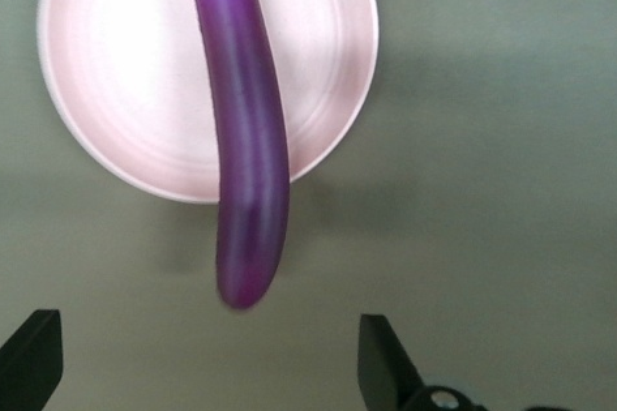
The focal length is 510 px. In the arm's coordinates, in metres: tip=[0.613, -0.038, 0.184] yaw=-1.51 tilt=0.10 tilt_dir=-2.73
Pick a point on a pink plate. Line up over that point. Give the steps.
Pink plate: pixel (121, 51)
Going straight down, the gripper lands at: (217, 221)
Gap right in the picture: about -0.057 m
Gap up in the picture: about 0.097 m
Picture right, in the arm's axes = (cos(yaw), sin(yaw)) = (cos(-1.51), sin(-1.51)) = (0.061, -0.998)
Picture up, in the arm's axes = (-sin(yaw), cos(yaw)) = (0.998, 0.061)
Move = gap right * picture right + gap up * picture up = -0.057 * (0.061, -0.998) + 0.097 * (0.998, 0.061) = (0.093, 0.063) m
Target = tip + move = (0.613, -0.038) + (0.093, 0.063) = (0.706, 0.025) m
Length of the move = sqrt(0.093^2 + 0.063^2) = 0.112 m
Lined up before the move (within 0.02 m)? 0.112 >= 0.02, so no
